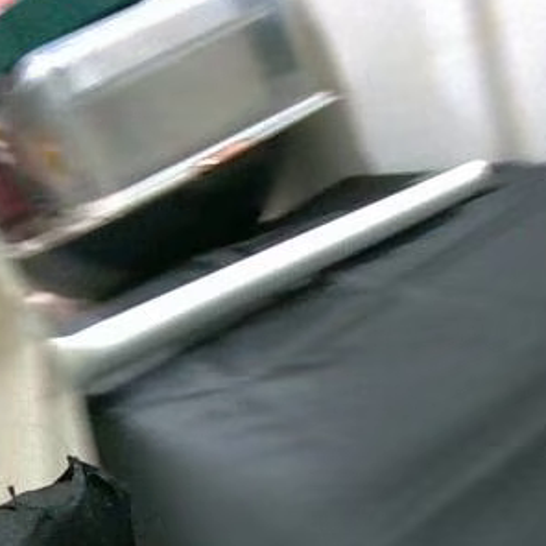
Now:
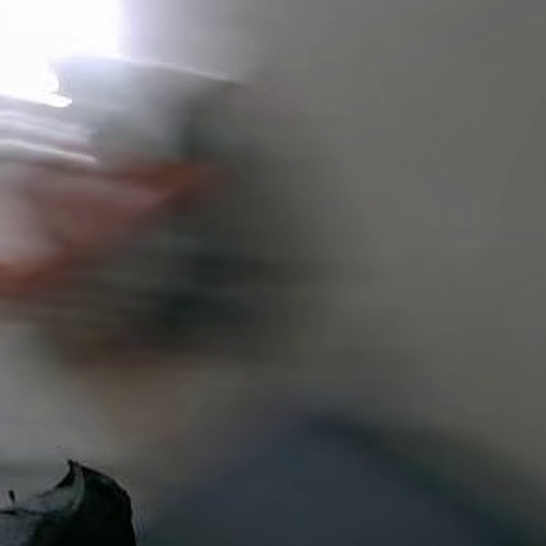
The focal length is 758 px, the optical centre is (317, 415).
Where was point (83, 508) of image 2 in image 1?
on the gripper
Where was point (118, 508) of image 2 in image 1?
on the gripper
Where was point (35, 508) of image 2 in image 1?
on the gripper
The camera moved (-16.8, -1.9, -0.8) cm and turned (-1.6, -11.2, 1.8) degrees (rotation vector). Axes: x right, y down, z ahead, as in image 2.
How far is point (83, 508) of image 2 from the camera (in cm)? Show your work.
In image 1: it moves with the camera, so can't triangulate
Depth by eye ≈ 8.9 cm
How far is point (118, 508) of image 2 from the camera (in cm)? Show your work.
In image 1: it moves with the camera, so can't triangulate
Depth by eye ≈ 10.1 cm
